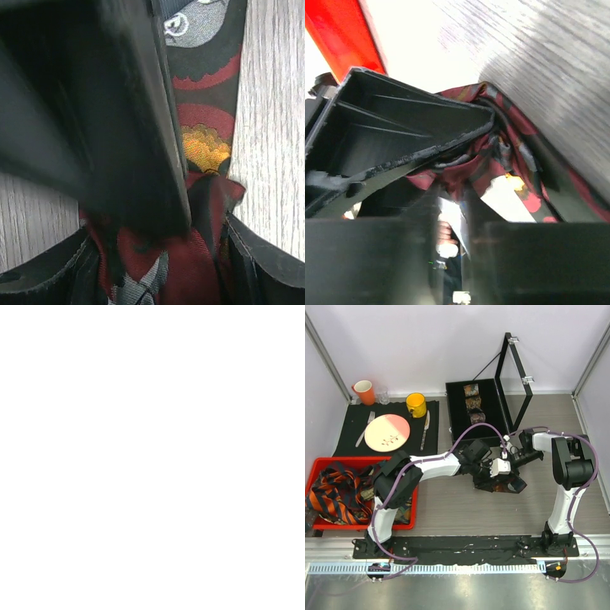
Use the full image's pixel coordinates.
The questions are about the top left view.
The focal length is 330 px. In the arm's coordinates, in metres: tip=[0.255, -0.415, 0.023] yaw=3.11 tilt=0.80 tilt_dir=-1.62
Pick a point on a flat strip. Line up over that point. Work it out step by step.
Flat strip: at (203, 72)
Where the gripper would land: (166, 214)
Error right in the picture ≈ 0.017 m
Error up in the picture ≈ 0.065 m
Picture right, in the arm's axes = (cos(yaw), sin(yaw)) = (cos(3.11), sin(3.11)) = (-1.000, 0.032)
Picture up, in the arm's axes = (-sin(yaw), cos(yaw)) = (-0.032, -1.000)
Move = error right × picture right + error up × picture up = 0.017 × (-1.000, 0.032) + 0.065 × (-0.032, -1.000) = (-0.019, -0.064) m
New position = tip + move = (0.255, -0.415) + (-0.019, -0.064) = (0.236, -0.479) m
Length of the move = √((-0.019)² + (-0.064)²) = 0.067 m
Lined up to begin with (within 0.02 m)? 0.067 ≥ 0.02, so no
